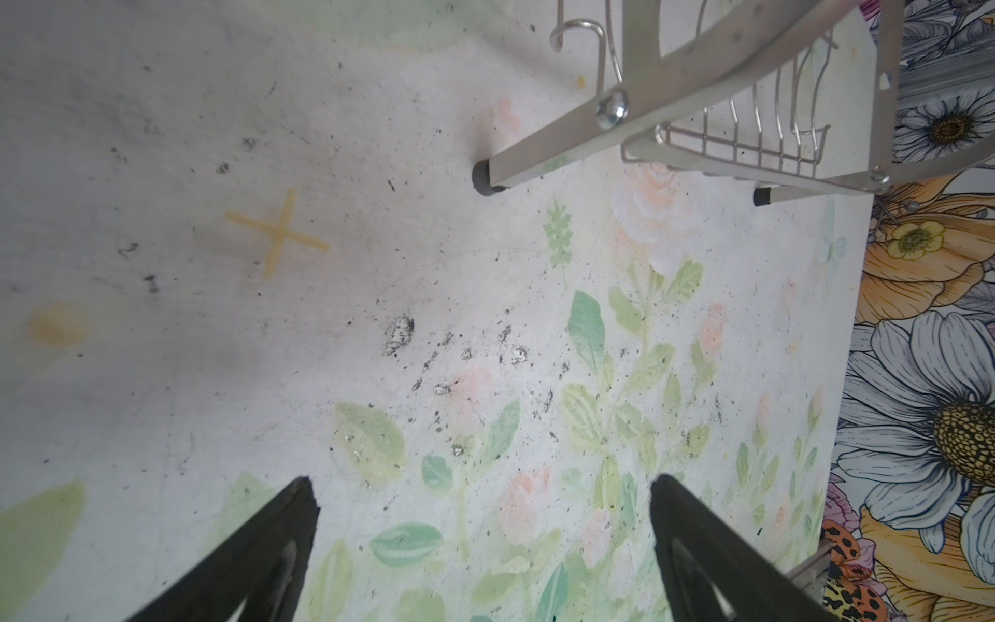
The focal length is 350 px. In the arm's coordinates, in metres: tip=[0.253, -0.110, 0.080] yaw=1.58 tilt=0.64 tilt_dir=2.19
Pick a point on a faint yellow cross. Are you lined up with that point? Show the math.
Faint yellow cross: at (278, 235)
Spot straight below the gripper: (401, 402)
Offset right in the picture ≈ -0.044 m
Offset up in the picture ≈ 0.069 m
Picture right, in the arm's axes = (cos(yaw), sin(yaw)) = (cos(1.58), sin(1.58)) = (-0.009, 1.000)
Picture up, in the arm's axes = (-sin(yaw), cos(yaw)) = (-1.000, -0.009)
Move = offset right × picture right + offset up × picture up = -0.044 × (-0.009, 1.000) + 0.069 × (-1.000, -0.009) = (-0.069, -0.045) m
New position = tip + move = (0.253, -0.110) + (-0.069, -0.045) = (0.184, -0.155) m
Length of the move = √((-0.069)² + (-0.045)²) = 0.082 m
Lined up (within 0.02 m)? 0.082 ≥ 0.02, so no
